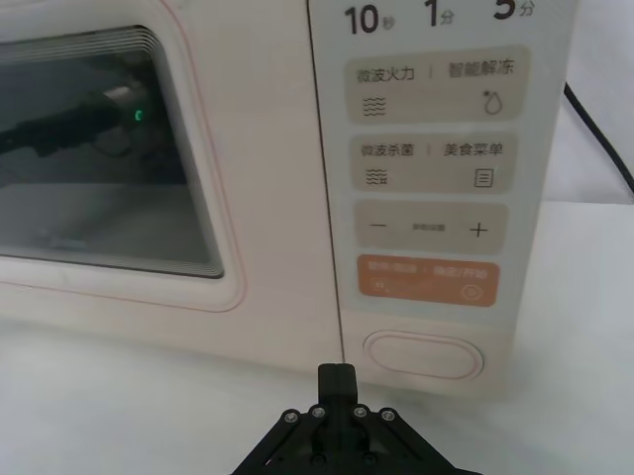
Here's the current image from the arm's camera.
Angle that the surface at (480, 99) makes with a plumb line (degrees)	0
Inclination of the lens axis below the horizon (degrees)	29
